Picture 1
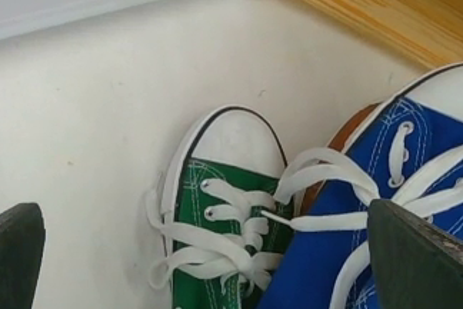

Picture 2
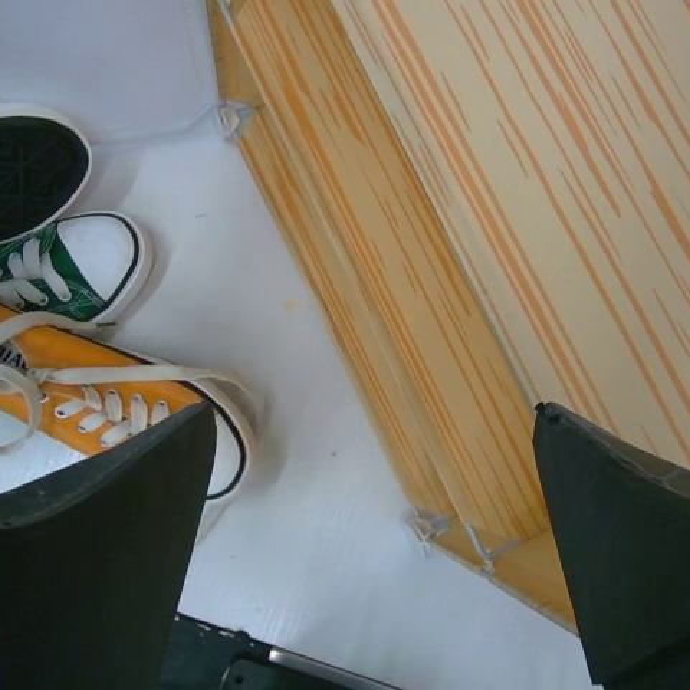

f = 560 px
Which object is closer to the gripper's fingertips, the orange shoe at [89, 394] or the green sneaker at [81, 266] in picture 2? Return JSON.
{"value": "orange shoe"}
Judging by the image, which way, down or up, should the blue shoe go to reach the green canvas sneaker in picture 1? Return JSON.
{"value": "down"}
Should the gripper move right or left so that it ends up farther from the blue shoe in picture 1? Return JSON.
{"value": "left"}
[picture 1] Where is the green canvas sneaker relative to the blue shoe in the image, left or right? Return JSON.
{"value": "left"}
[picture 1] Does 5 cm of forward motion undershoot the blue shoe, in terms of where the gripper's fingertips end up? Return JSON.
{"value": true}
